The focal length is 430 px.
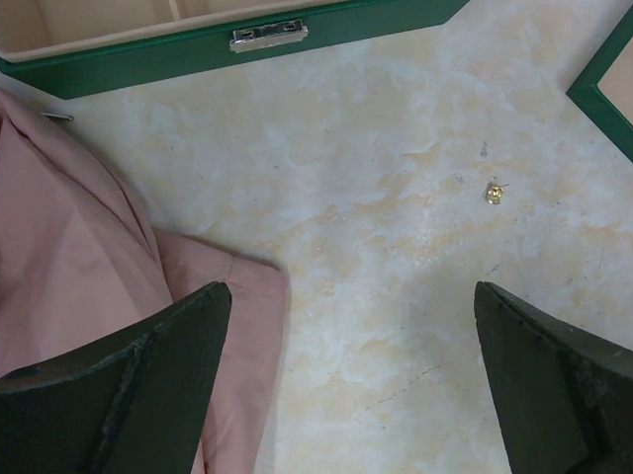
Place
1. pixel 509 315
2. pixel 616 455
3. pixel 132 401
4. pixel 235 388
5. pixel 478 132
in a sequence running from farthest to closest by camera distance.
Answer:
pixel 478 132
pixel 235 388
pixel 509 315
pixel 132 401
pixel 616 455

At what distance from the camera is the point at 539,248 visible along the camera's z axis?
0.946ft

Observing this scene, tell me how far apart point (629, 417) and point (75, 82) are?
0.834 ft

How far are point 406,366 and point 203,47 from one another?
0.747 ft

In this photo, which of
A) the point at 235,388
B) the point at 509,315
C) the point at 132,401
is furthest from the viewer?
the point at 235,388

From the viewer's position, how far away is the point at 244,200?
263mm

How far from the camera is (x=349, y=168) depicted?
0.877 ft

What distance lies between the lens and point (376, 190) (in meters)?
0.271

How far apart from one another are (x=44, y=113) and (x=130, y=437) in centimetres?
22.0

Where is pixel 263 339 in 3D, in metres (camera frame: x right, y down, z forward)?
(-0.031, 0.060, 0.255)

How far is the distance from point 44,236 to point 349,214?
16.4 centimetres

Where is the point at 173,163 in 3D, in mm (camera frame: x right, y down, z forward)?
(-83, -43, 256)

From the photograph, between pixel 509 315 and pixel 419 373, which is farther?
pixel 419 373

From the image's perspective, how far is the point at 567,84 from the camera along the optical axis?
0.277m

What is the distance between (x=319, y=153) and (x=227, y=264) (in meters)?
0.087

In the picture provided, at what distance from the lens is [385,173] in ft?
0.886

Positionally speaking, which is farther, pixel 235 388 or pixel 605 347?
pixel 235 388

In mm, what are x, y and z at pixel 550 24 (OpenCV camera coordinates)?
(155, -142, 270)

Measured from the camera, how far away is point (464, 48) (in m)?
0.266

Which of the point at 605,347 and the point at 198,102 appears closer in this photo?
the point at 605,347

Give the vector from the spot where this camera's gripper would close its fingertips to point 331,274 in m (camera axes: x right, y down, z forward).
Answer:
(-0.002, 0.004, 0.125)

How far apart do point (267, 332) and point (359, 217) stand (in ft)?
0.296

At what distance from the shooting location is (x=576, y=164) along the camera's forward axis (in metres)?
0.284

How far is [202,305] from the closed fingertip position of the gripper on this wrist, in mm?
50

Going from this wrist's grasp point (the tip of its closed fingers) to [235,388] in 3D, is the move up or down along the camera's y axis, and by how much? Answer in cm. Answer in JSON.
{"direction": "down", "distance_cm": 6.7}

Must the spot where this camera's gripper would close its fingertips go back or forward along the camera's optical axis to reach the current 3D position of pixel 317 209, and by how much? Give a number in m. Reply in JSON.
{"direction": "forward", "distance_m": 0.120}

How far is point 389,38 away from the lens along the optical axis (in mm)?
261
